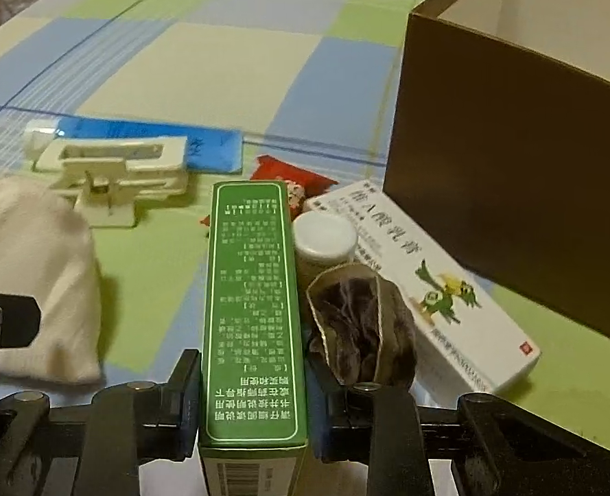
**how much deeper in the frame is the spot at (569, 315) than the spot at (270, 287)
A) 5.3 cm
B) 8.9 cm
C) 3.1 cm**
B

**Which is closer to the camera if you compare the spot at (293, 26) and the spot at (431, 244)?
A) the spot at (431, 244)
B) the spot at (293, 26)**
A

**how far away is the spot at (215, 217) from the camera in this shot
A) 2.6 cm
B) 8.7 cm
C) 16.1 cm
D) 4.7 cm**
C

